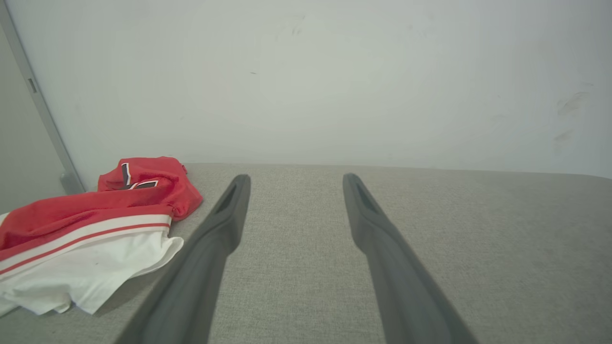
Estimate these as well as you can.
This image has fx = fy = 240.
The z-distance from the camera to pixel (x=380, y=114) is 61.5cm.
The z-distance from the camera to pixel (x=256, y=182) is 41.1cm.
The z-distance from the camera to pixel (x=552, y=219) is 31.4cm.
